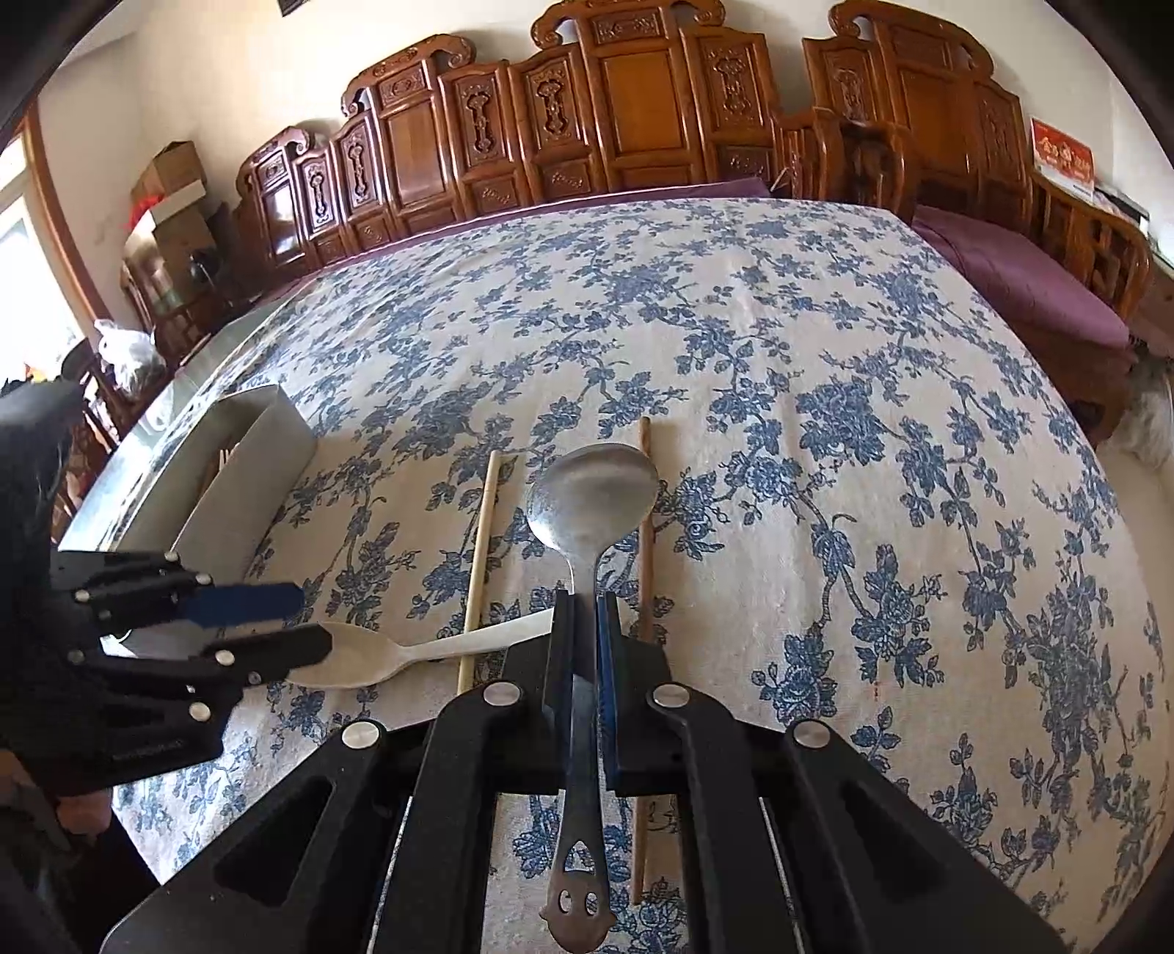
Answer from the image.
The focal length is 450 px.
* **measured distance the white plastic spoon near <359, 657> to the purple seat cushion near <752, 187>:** 1.149 meters
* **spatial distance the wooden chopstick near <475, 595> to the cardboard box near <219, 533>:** 0.172 meters
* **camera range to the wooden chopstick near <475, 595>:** 0.180 meters
